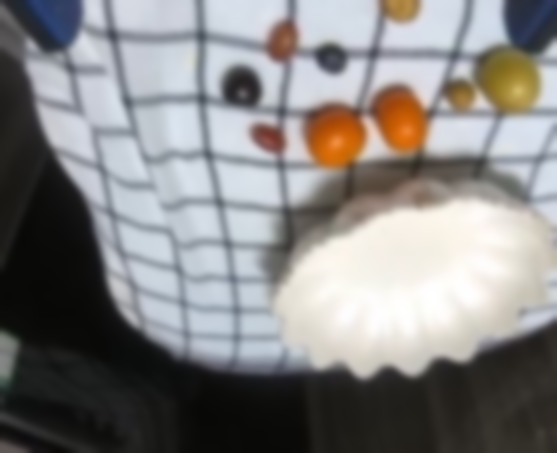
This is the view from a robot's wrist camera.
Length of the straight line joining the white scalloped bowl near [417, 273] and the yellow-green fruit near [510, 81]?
Just about 26.5 centimetres.

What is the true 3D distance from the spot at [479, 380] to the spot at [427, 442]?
Best guess: 13.2 centimetres.

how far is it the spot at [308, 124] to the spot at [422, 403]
60.2 centimetres

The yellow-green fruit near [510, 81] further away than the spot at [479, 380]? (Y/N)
N

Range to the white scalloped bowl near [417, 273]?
54.5 centimetres or so.

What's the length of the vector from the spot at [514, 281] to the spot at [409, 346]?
The distance is about 14.6 centimetres.

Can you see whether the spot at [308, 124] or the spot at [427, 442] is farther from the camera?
The spot at [427, 442] is further.

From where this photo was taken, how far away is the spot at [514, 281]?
51.2 centimetres or so.

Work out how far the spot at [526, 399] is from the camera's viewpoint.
That's 68.7 centimetres.

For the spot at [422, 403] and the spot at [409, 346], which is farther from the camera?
I think the spot at [422, 403].

